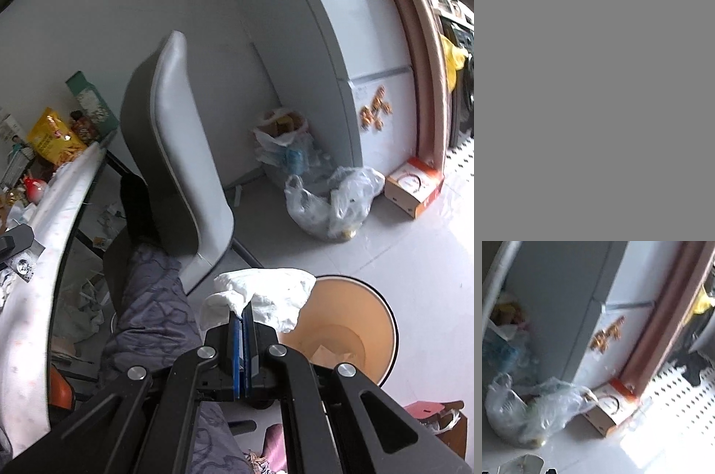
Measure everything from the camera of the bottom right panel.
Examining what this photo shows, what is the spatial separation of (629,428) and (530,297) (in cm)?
78.6

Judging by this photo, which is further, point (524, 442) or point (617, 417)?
point (617, 417)

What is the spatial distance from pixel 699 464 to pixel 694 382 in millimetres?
835

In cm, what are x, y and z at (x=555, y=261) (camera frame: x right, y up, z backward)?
(-13.5, 35.9, -91.9)

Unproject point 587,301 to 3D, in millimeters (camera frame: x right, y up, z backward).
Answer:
(-31, 193, -889)

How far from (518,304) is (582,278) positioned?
362 mm

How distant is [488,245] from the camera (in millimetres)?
326

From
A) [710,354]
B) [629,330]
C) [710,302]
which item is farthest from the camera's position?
[710,354]

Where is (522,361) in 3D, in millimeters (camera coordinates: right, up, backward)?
(-295, -12, -983)

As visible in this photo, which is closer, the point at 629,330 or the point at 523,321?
the point at 523,321

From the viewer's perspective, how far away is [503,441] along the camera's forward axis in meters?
0.921

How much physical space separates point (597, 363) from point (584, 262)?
43.1cm

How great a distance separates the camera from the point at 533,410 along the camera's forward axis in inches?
35.10

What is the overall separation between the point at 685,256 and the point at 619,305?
427 mm

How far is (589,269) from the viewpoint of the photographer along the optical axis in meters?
0.843

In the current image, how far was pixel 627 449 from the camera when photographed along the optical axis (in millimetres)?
1180

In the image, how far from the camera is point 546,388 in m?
0.935

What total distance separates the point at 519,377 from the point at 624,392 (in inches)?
22.19

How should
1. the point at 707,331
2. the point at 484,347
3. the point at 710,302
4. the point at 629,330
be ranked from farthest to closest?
1. the point at 707,331
2. the point at 710,302
3. the point at 629,330
4. the point at 484,347

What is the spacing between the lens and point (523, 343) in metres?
0.984

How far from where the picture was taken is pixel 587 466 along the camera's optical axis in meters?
1.003

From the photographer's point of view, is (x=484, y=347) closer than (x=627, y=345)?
Yes

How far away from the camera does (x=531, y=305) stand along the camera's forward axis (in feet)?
3.460
